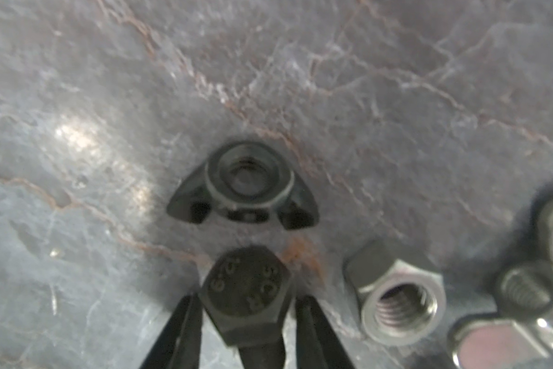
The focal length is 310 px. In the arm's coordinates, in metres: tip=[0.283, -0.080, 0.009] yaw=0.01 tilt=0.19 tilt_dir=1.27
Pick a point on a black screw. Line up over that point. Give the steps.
Black screw: at (249, 322)
Spot straight below the gripper: (244, 316)
Offset right in the picture ~ 0.001 m
Offset up in the picture ~ 0.012 m
Picture right, in the arm's axes = (cos(yaw), sin(yaw)) = (cos(0.01), sin(0.01)) = (1.000, 0.010)
Picture up, in the arm's axes = (-sin(yaw), cos(yaw)) = (-0.010, 1.000)
Move = offset right * picture right + offset up * picture up = 0.001 * (1.000, 0.010) + 0.012 * (-0.010, 1.000) = (0.001, 0.012) m
Target = tip + move = (0.283, -0.080) + (0.001, 0.012) = (0.284, -0.068) m
Length of the move = sqrt(0.001**2 + 0.012**2) = 0.012 m
Lined up already (within 0.02 m)? 0.012 < 0.02, so yes
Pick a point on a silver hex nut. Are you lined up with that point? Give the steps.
Silver hex nut: at (398, 303)
Spot straight below the gripper: (244, 316)
Offset right in the picture ~ 0.044 m
Offset up in the picture ~ 0.008 m
Picture right, in the arm's axes = (cos(yaw), sin(yaw)) = (cos(0.01), sin(0.01)) = (1.000, 0.010)
Picture up, in the arm's axes = (-sin(yaw), cos(yaw)) = (-0.010, 1.000)
Move = offset right * picture right + offset up * picture up = 0.044 * (1.000, 0.010) + 0.008 * (-0.010, 1.000) = (0.044, 0.008) m
Target = tip + move = (0.283, -0.080) + (0.044, 0.008) = (0.327, -0.072) m
Length of the move = sqrt(0.044**2 + 0.008**2) = 0.045 m
Lined up (within 0.02 m)? 0.045 >= 0.02, so no
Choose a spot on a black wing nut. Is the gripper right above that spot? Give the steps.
Black wing nut: at (242, 187)
Spot straight below the gripper: (244, 316)
Offset right in the picture ~ -0.001 m
Offset up in the picture ~ 0.045 m
Picture right, in the arm's axes = (cos(yaw), sin(yaw)) = (cos(0.01), sin(0.01)) = (1.000, 0.010)
Picture up, in the arm's axes = (-sin(yaw), cos(yaw)) = (-0.010, 1.000)
Move = offset right * picture right + offset up * picture up = -0.001 * (1.000, 0.010) + 0.045 * (-0.010, 1.000) = (-0.001, 0.045) m
Target = tip + move = (0.283, -0.080) + (-0.001, 0.045) = (0.282, -0.035) m
Length of the move = sqrt((-0.001)**2 + 0.045**2) = 0.045 m
Lined up (within 0.02 m)? 0.045 >= 0.02, so no
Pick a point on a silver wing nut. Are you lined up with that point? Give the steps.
Silver wing nut: at (536, 312)
Spot straight below the gripper: (244, 316)
Offset right in the picture ~ 0.078 m
Offset up in the picture ~ 0.010 m
Picture right, in the arm's axes = (cos(yaw), sin(yaw)) = (cos(0.01), sin(0.01)) = (1.000, 0.010)
Picture up, in the arm's axes = (-sin(yaw), cos(yaw)) = (-0.010, 1.000)
Move = offset right * picture right + offset up * picture up = 0.078 * (1.000, 0.010) + 0.010 * (-0.010, 1.000) = (0.078, 0.011) m
Target = tip + move = (0.283, -0.080) + (0.078, 0.011) = (0.361, -0.069) m
Length of the move = sqrt(0.078**2 + 0.011**2) = 0.079 m
Lined up (within 0.02 m)? 0.079 >= 0.02, so no
